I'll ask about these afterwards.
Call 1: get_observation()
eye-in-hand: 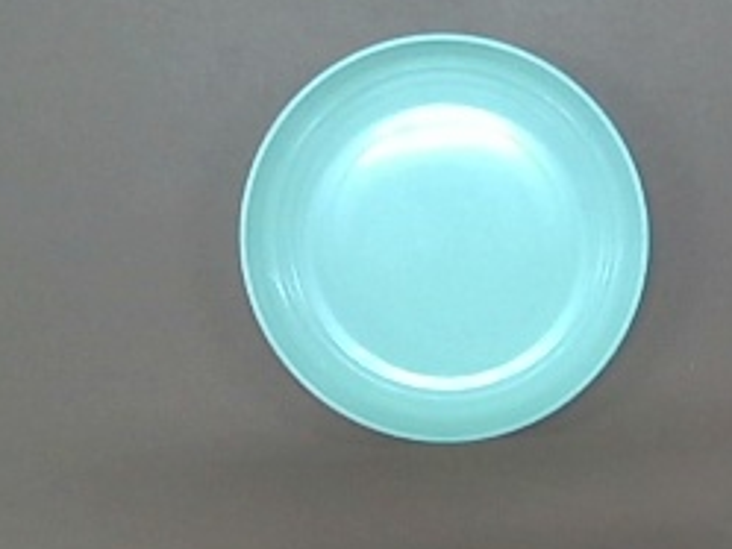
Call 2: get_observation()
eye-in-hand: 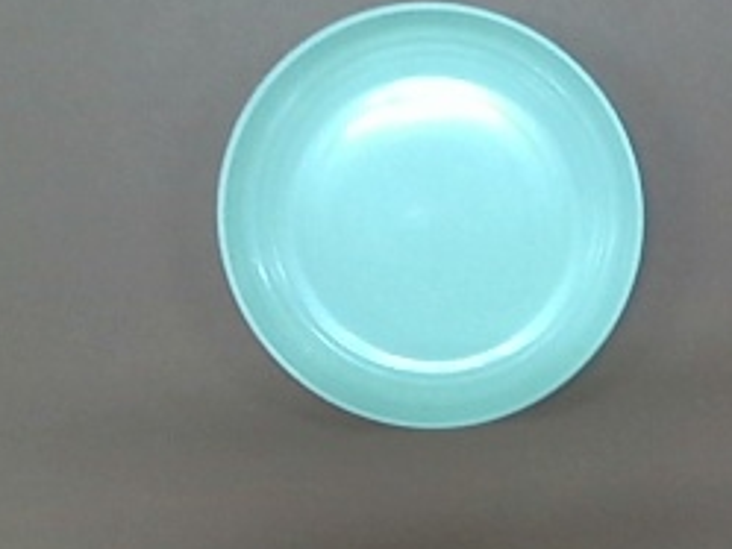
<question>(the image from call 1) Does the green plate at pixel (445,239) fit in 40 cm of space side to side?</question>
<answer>Yes</answer>
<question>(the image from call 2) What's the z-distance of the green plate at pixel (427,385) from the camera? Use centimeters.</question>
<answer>55.5 cm</answer>
